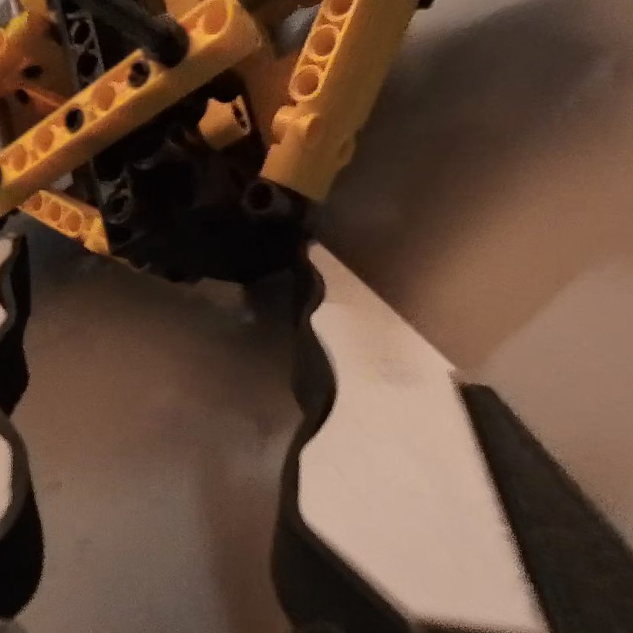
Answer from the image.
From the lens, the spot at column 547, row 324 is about 0.143m away.
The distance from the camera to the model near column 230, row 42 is 0.104m.
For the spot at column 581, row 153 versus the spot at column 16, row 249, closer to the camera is the spot at column 16, row 249.
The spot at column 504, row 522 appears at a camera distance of 0.079m.
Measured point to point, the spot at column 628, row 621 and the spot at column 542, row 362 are 0.073m apart.
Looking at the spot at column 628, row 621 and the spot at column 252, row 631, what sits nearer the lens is the spot at column 628, row 621.
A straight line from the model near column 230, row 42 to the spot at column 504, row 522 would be 0.082m long.
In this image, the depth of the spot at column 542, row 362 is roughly 0.141m.
